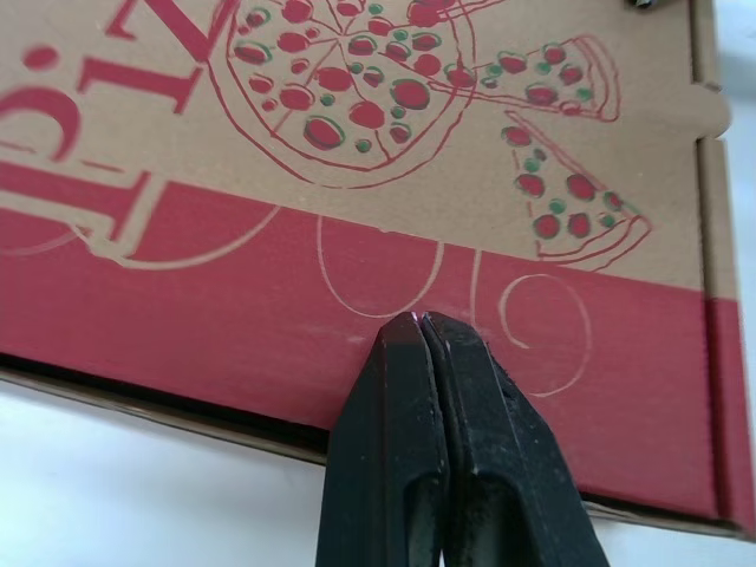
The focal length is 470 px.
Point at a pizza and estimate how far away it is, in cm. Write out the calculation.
Position in the image: (568, 77)
Edges: (490, 61), (617, 82)
Size in the image = sqrt((617 - 490)^2 + (82 - 61)^2) = 129 px
True size ≈ 3.6 cm
Distance = focal length * true size / size in the image = 470 * 3.6 / 129 = 13.1 cm
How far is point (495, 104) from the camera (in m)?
0.13
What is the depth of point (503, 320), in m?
0.10
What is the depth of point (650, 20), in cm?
14.7
